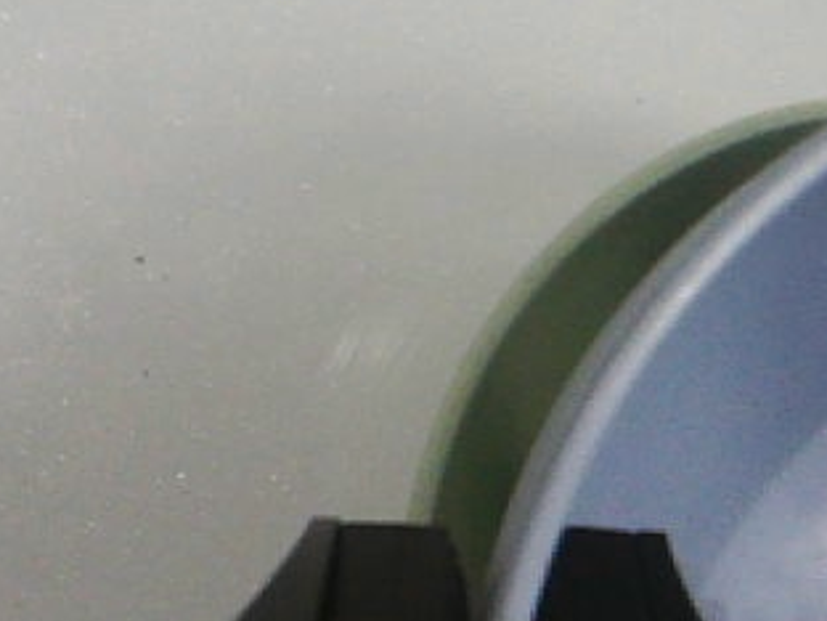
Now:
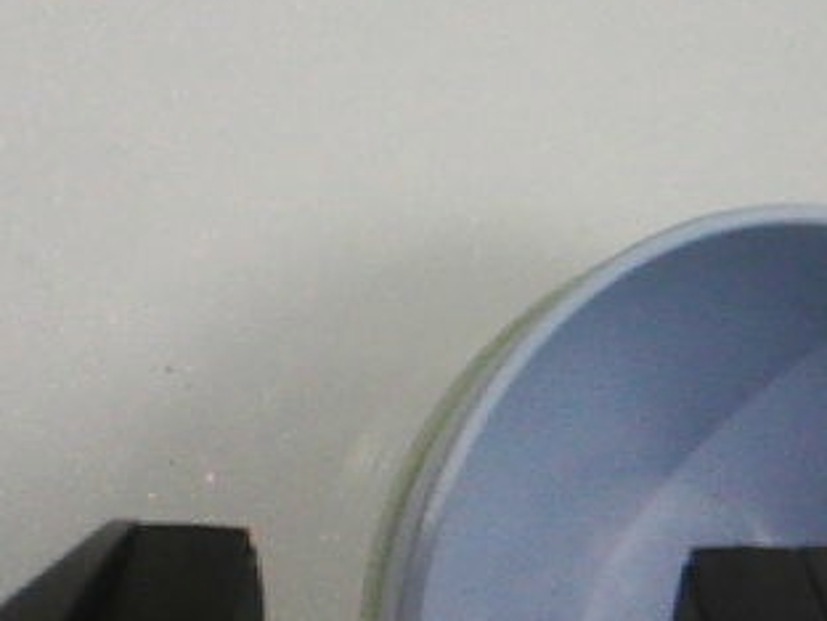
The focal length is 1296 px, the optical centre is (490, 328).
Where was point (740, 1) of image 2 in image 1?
out of view
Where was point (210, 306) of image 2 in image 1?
[197, 181]
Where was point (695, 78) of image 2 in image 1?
out of view
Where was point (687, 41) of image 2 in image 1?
out of view
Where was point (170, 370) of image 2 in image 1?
[150, 256]
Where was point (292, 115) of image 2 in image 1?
out of view
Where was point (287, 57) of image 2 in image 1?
out of view
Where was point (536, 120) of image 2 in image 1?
out of view
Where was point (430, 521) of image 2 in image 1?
moved
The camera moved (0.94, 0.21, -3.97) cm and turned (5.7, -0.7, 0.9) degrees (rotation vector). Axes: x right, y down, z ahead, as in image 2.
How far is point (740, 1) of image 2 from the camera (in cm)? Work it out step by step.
Same point in image 1: out of view, so can't triangulate
Depth ≈ 28.1 cm
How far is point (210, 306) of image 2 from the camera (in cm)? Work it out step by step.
Same point in image 1: (197, 181)
Lens distortion: small
Without the rotation = (197, 181) rotated by (-5.7, 0.7, -0.9) degrees = (214, 315)
Disparity in y = 315 − 306 = 9 px, too small to triangulate
Depth ≈ 25.4 cm
